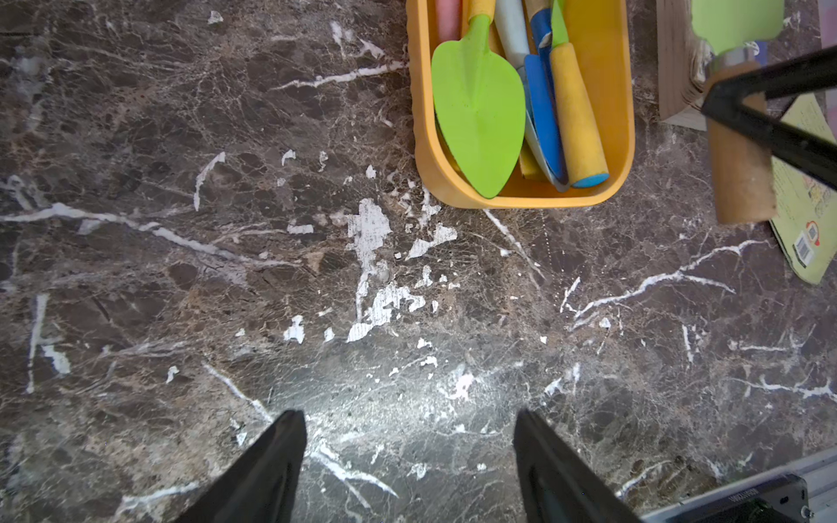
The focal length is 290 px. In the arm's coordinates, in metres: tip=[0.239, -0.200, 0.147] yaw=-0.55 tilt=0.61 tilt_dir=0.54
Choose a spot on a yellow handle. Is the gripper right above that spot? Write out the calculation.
Yellow handle: pixel (576, 118)
Spot straight below the gripper: (355, 343)
Error right in the picture ≈ 0.155 m
Error up in the picture ≈ 0.157 m
Picture right, in the arm's axes = (cos(yaw), sin(yaw)) = (cos(-0.55), sin(-0.55)) = (0.853, -0.523)
Picture up, in the arm's axes = (-sin(yaw), cos(yaw)) = (0.523, 0.853)
Move = error right × picture right + error up × picture up = 0.155 × (0.853, -0.523) + 0.157 × (0.523, 0.853) = (0.214, 0.053) m
Goal = tip + move = (0.239, -0.200) + (0.214, 0.053) = (0.453, -0.147) m
Length of the move = √(0.214² + 0.053²) = 0.220 m
Lined up (within 0.02 m)? 0.220 ≥ 0.02, so no
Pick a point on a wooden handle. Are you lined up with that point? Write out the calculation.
Wooden handle: pixel (742, 166)
Spot straight below the gripper: (355, 343)
Error right in the picture ≈ 0.179 m
Error up in the picture ≈ 0.098 m
Picture right, in the arm's axes = (cos(yaw), sin(yaw)) = (cos(-0.55), sin(-0.55)) = (0.853, -0.523)
Picture up, in the arm's axes = (-sin(yaw), cos(yaw)) = (0.523, 0.853)
Move = error right × picture right + error up × picture up = 0.179 × (0.853, -0.523) + 0.098 × (0.523, 0.853) = (0.204, -0.010) m
Goal = tip + move = (0.239, -0.200) + (0.204, -0.010) = (0.443, -0.210) m
Length of the move = √(0.204² + (-0.010)²) = 0.204 m
Lined up (within 0.02 m)? 0.204 ≥ 0.02, so no
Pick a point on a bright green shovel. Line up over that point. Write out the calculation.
Bright green shovel: pixel (478, 86)
Spot straight below the gripper: (355, 343)
Error right in the picture ≈ 0.076 m
Error up in the picture ≈ 0.171 m
Picture right, in the arm's axes = (cos(yaw), sin(yaw)) = (cos(-0.55), sin(-0.55)) = (0.853, -0.523)
Picture up, in the arm's axes = (-sin(yaw), cos(yaw)) = (0.523, 0.853)
Move = error right × picture right + error up × picture up = 0.076 × (0.853, -0.523) + 0.171 × (0.523, 0.853) = (0.154, 0.106) m
Goal = tip + move = (0.239, -0.200) + (0.154, 0.106) = (0.393, -0.094) m
Length of the move = √(0.154² + 0.106²) = 0.187 m
Already lined up (within 0.02 m)? 0.187 ≥ 0.02, so no
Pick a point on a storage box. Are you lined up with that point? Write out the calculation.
Storage box: pixel (597, 18)
Spot straight below the gripper: (355, 343)
Error right in the picture ≈ 0.175 m
Error up in the picture ≈ 0.233 m
Picture right, in the arm's axes = (cos(yaw), sin(yaw)) = (cos(-0.55), sin(-0.55)) = (0.853, -0.523)
Picture up, in the arm's axes = (-sin(yaw), cos(yaw)) = (0.523, 0.853)
Move = error right × picture right + error up × picture up = 0.175 × (0.853, -0.523) + 0.233 × (0.523, 0.853) = (0.271, 0.107) m
Goal = tip + move = (0.239, -0.200) + (0.271, 0.107) = (0.510, -0.093) m
Length of the move = √(0.271² + 0.107²) = 0.291 m
Lined up (within 0.02 m)? 0.291 ≥ 0.02, so no
